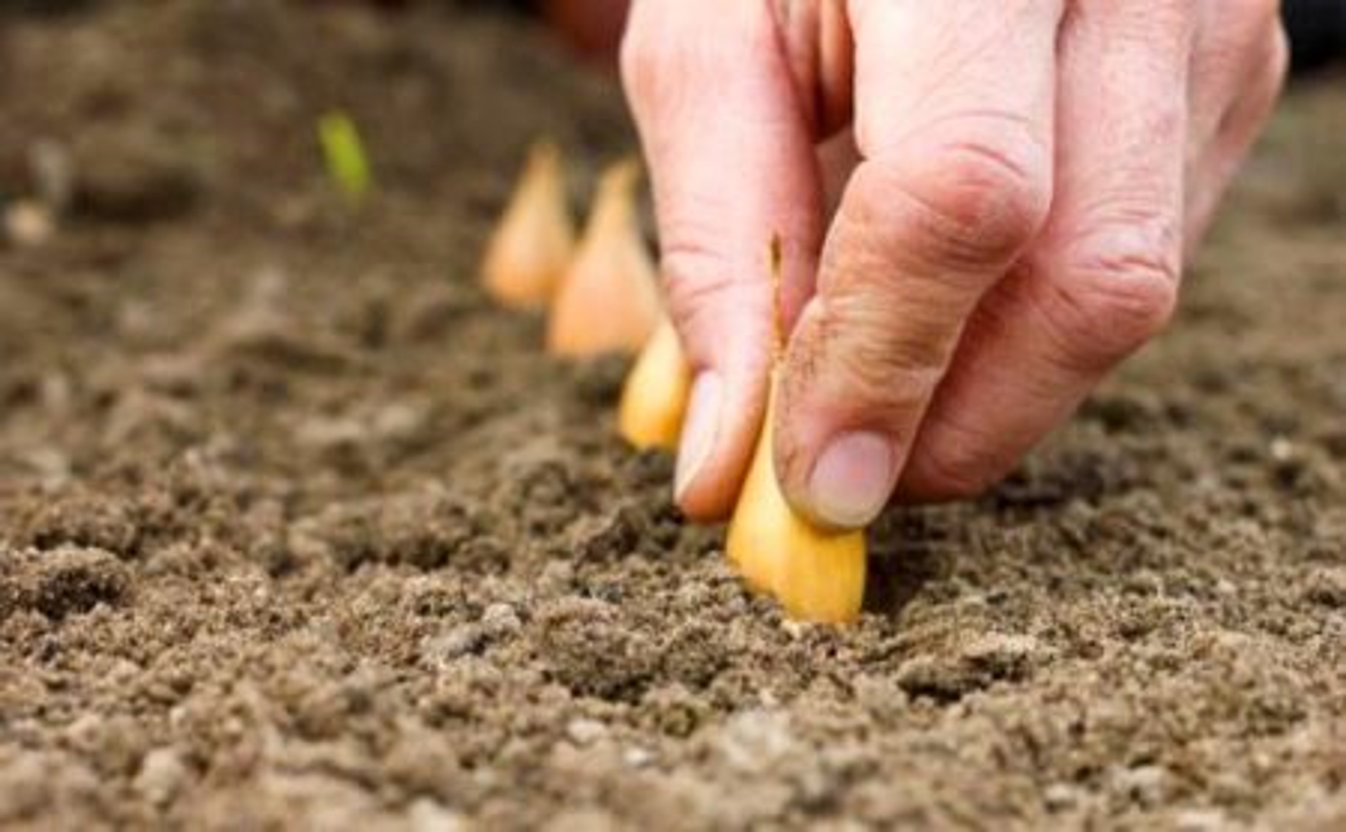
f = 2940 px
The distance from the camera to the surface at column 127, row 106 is 0.705 m.
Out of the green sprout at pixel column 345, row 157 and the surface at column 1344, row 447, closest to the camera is the surface at column 1344, row 447.
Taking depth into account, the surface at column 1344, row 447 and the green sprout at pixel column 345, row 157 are 0.254 m apart.
